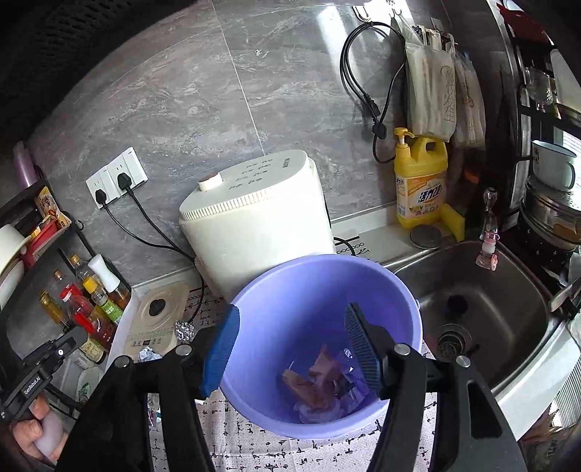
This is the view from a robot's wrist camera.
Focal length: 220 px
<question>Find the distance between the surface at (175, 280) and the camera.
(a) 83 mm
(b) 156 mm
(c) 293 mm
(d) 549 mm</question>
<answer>(d) 549 mm</answer>
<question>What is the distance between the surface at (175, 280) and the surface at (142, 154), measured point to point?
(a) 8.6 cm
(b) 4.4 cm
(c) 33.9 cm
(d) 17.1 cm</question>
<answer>(c) 33.9 cm</answer>
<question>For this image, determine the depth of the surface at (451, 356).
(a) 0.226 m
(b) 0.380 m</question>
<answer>(b) 0.380 m</answer>
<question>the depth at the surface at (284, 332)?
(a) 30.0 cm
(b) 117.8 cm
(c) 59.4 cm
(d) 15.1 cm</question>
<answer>(a) 30.0 cm</answer>
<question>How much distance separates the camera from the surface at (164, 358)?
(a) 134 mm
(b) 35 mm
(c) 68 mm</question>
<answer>(c) 68 mm</answer>
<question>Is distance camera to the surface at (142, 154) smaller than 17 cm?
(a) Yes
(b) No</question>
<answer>(b) No</answer>
